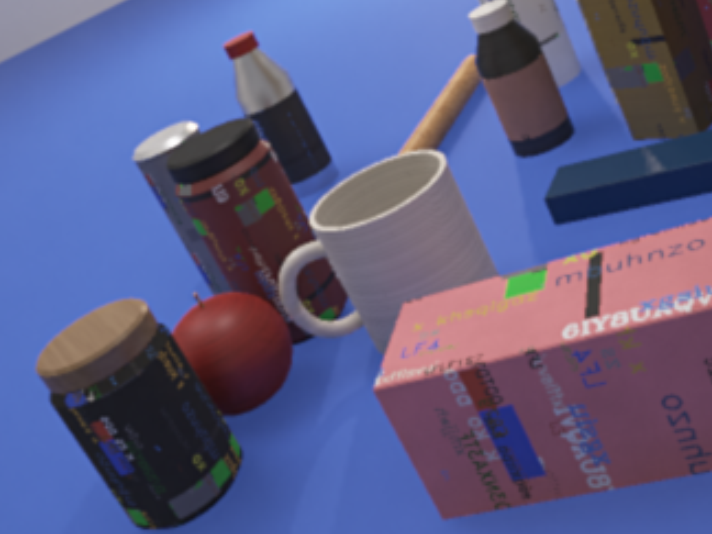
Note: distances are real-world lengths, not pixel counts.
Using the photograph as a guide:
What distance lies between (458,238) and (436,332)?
0.437 feet

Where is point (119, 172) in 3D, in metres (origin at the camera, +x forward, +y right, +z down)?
(1.335, -0.312, -0.125)

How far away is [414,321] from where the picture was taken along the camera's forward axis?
461 mm

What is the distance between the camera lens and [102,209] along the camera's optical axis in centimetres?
120.6

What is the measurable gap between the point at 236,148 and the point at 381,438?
0.655 ft

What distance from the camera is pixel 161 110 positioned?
1.576m

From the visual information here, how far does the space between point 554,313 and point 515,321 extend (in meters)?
0.017

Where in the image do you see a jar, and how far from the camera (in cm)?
(141, 414), 51.6 cm

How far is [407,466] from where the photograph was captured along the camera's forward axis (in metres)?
0.503

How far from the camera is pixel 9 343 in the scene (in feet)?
3.060

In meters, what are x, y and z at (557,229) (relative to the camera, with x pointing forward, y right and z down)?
(0.644, 0.128, -0.024)

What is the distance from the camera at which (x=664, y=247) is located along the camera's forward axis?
0.419 meters

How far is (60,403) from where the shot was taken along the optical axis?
0.519m

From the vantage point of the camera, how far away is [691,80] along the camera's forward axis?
654mm
